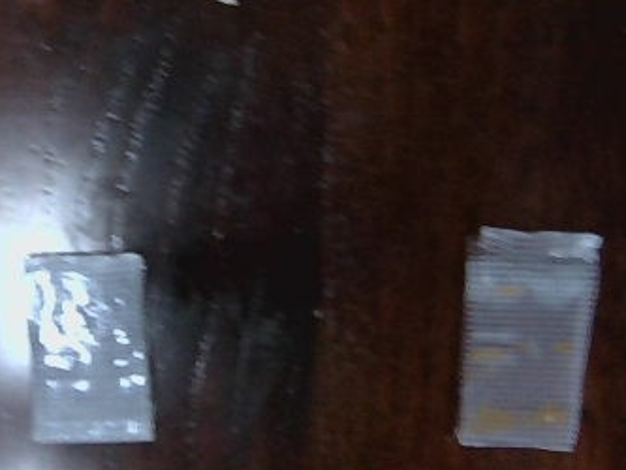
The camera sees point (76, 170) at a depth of 23 cm.
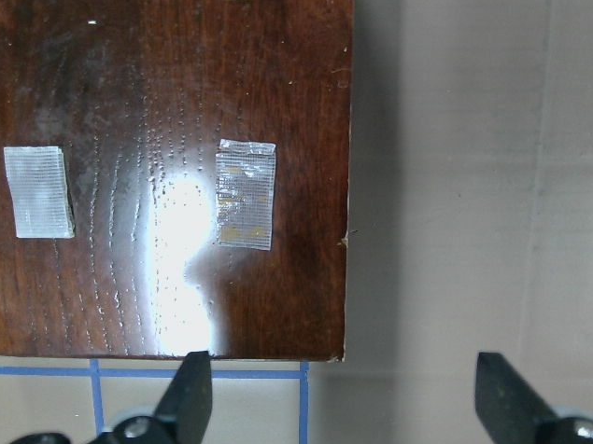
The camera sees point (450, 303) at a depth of 47 cm.
